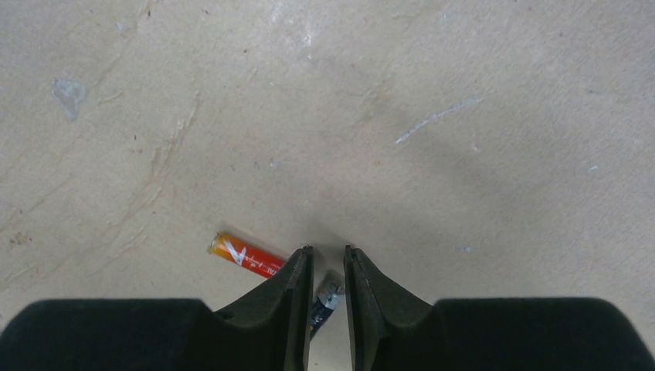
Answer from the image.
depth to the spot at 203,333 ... 37 millimetres.
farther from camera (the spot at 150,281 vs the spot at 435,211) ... The spot at 150,281.
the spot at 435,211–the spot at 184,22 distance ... 129 millimetres.
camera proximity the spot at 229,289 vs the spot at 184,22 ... The spot at 184,22.
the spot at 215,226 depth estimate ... 158 millimetres.
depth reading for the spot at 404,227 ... 147 millimetres.
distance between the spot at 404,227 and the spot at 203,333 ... 119 millimetres.
